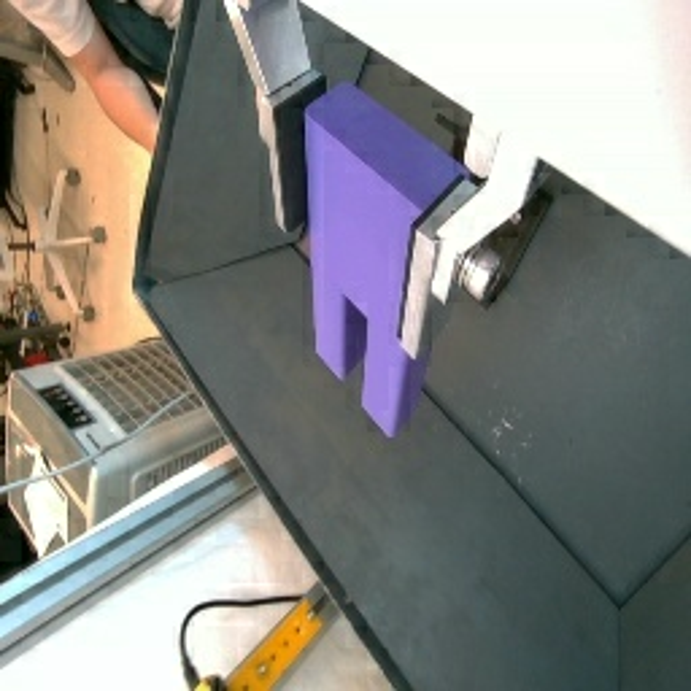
Operator: Give an estimate of the distance between the spot at pixel x=47, y=176 and the spot at pixel x=103, y=133. (in m) Leave out the unit.
Robot: 0.80
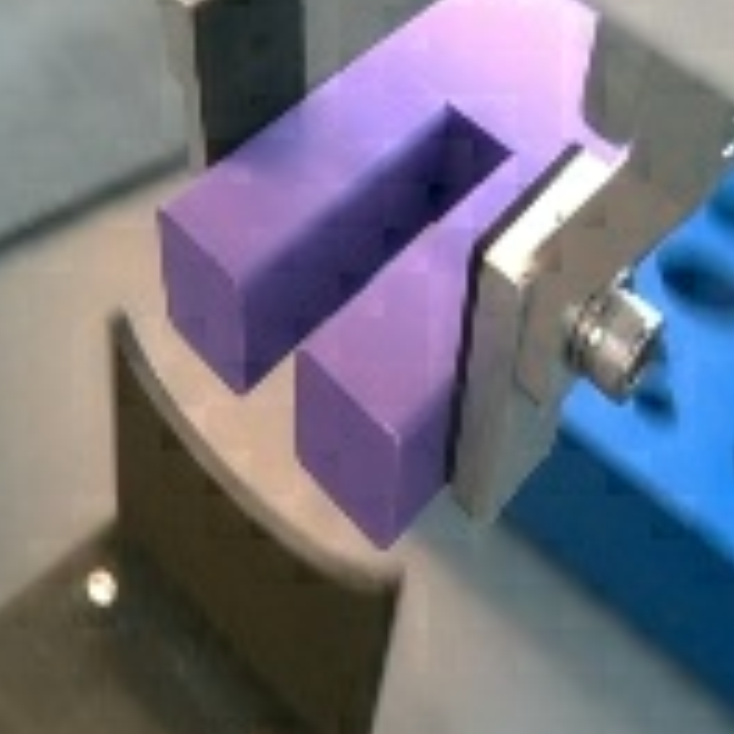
Operator: Give an estimate of the distance between the spot at pixel x=403, y=264 and the spot at pixel x=614, y=119. (in m) Leave out the unit.
Robot: 0.04
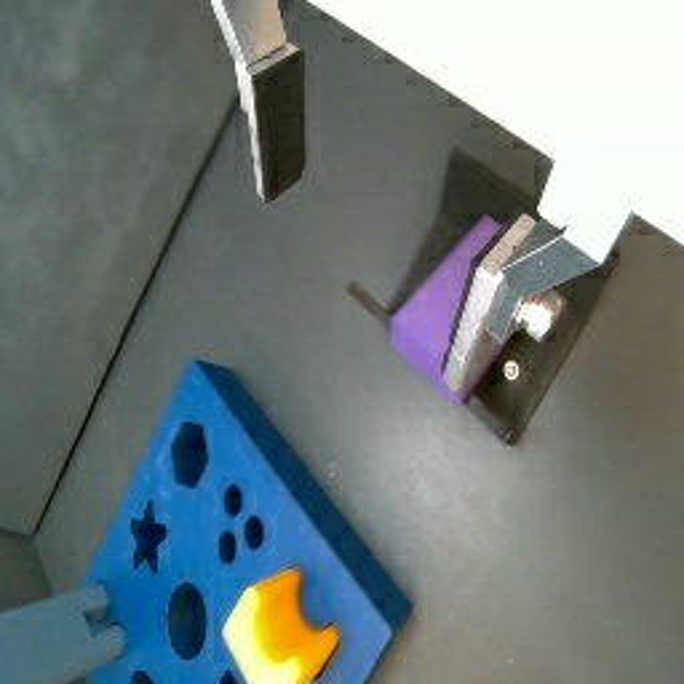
Operator: Give an estimate of the distance between the spot at pixel x=255, y=573 and the spot at pixel x=260, y=65. (in m) Leave out the unit.
Robot: 0.26
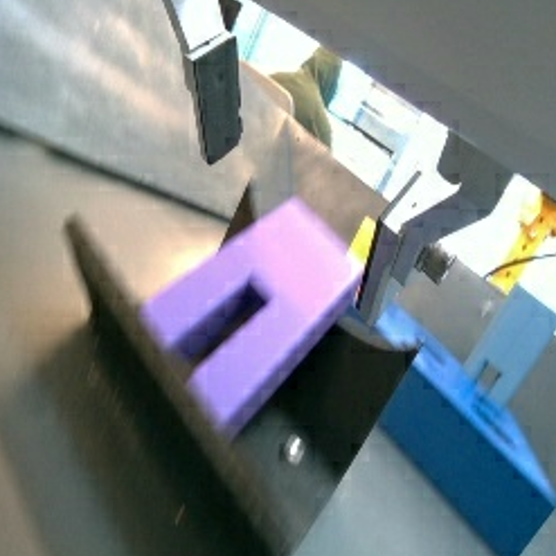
Operator: Give an estimate of the distance between the spot at pixel x=347, y=120 and the spot at pixel x=365, y=158. (in m) Leave out the unit.
Robot: 0.27
